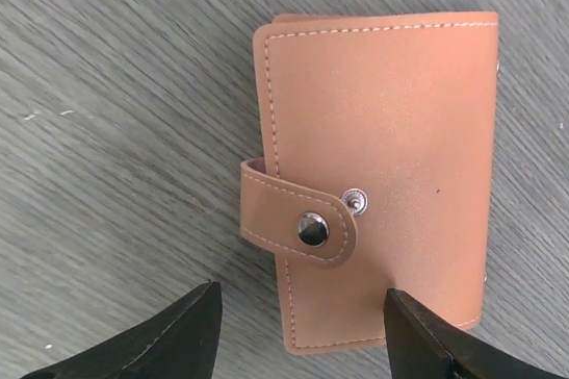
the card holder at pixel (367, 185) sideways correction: 2.1 centimetres right
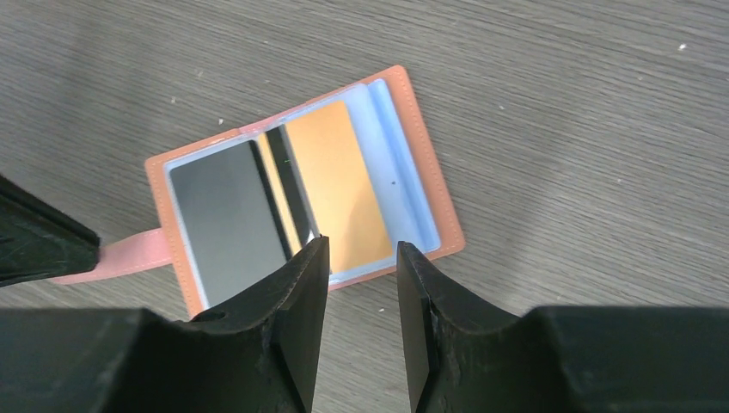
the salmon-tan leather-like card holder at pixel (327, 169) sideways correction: 1.8 centimetres left
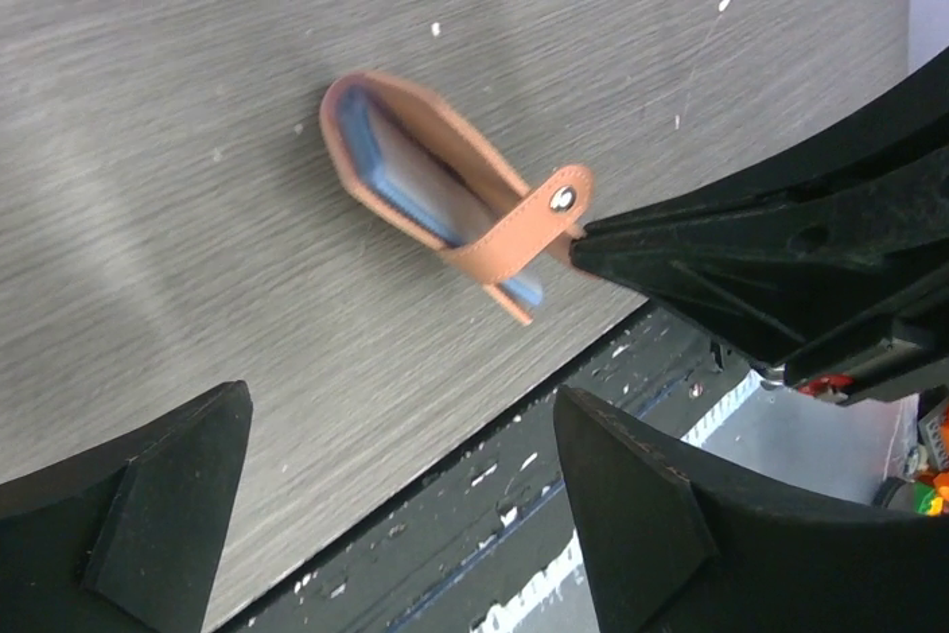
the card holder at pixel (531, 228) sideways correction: 4.4 centimetres right
